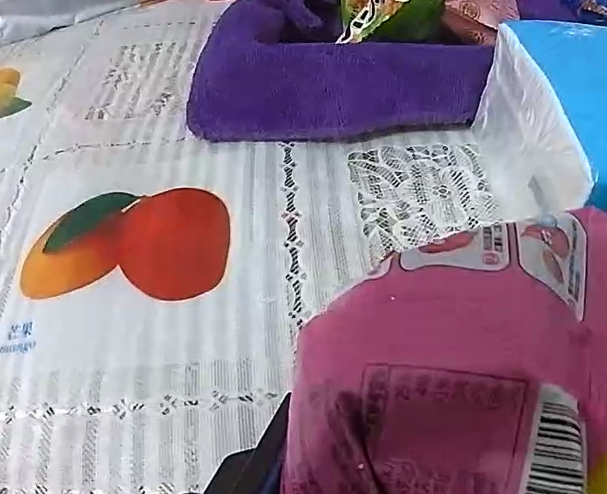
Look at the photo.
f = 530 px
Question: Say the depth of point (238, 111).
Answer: 20.7 cm

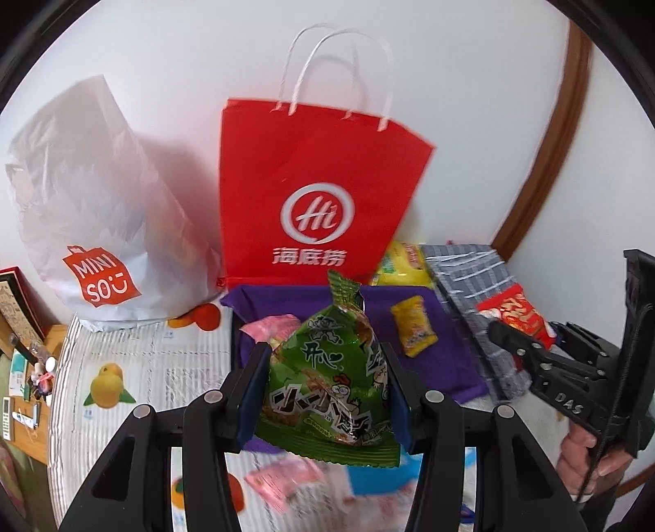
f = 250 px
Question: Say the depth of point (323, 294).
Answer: 37.6 cm

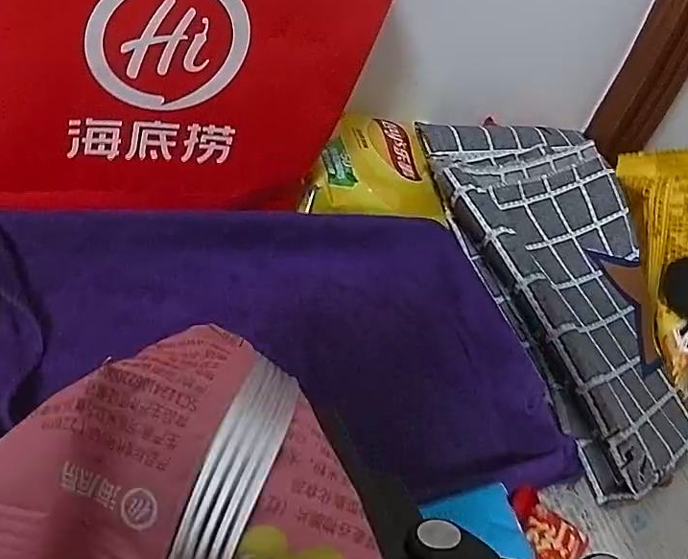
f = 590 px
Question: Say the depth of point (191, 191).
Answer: 35.1 cm

